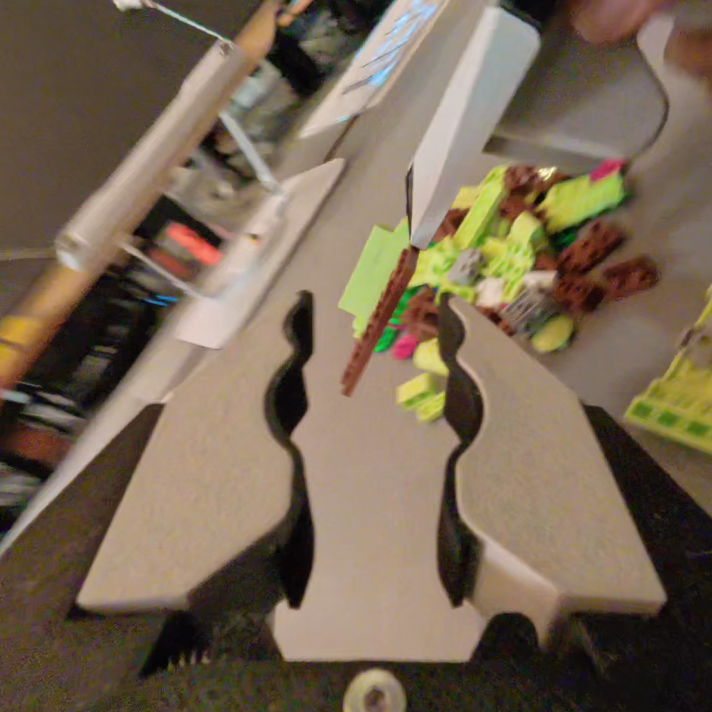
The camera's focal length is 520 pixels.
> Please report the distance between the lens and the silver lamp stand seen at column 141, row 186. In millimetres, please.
about 402 millimetres
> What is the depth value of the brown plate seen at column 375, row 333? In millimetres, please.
about 155 millimetres
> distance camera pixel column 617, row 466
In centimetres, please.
about 8.0 centimetres
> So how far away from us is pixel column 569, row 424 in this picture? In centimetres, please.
about 8.8 centimetres
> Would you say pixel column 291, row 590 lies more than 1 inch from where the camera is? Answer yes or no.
yes
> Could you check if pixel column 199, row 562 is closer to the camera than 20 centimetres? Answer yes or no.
yes
